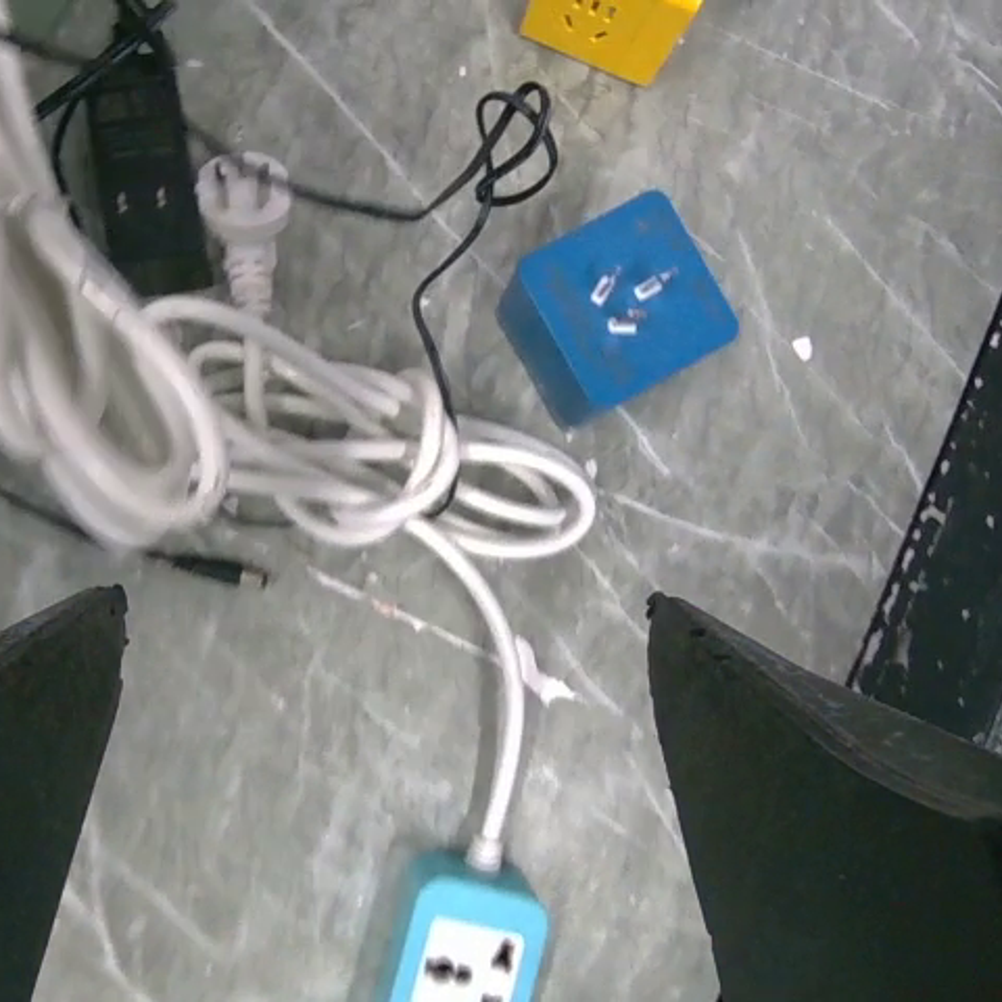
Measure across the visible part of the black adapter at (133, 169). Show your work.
Physical size ≈ 3.2 cm
Endpoints: (95, 177), (189, 160)
Size in the image = √((189 − 95)² + (177 − 160)²) = 96 px
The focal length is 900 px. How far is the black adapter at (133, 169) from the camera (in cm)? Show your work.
Distance = focal length × physical size / size in the image = 900 × 3.2 / 96 = 30.0 cm
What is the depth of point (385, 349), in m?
0.357
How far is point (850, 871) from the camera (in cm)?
7.9
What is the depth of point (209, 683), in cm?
34.0
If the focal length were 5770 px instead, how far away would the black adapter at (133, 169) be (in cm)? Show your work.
Distance = focal length × physical size / size in the image = 5770 × 3.2 / 96 = 192.3 cm
